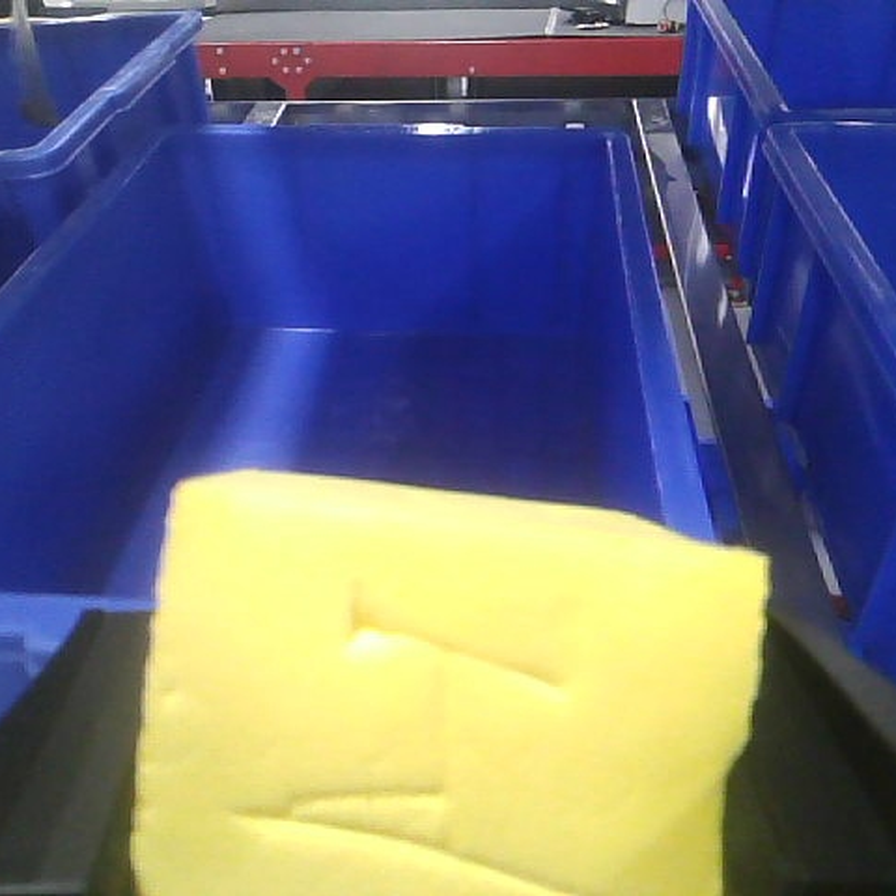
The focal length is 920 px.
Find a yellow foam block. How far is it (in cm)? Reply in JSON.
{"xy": [419, 691], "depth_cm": 7.9}
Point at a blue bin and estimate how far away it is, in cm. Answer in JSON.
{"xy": [402, 307], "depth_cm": 74.2}
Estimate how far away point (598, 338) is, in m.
0.704
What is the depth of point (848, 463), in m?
0.506
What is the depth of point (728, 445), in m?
0.612
